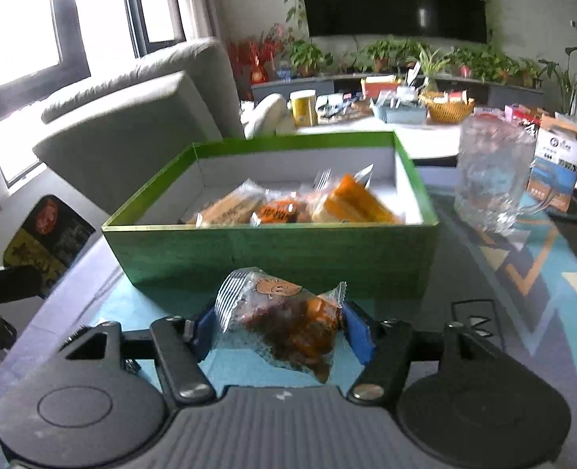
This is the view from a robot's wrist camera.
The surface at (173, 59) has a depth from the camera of 0.51 meters.
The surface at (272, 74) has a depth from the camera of 2.18 meters.
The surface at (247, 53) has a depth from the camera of 2.06 meters.
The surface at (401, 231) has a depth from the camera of 0.17 meters.
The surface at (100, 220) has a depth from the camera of 1.19 meters.
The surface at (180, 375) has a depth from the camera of 0.06 meters.
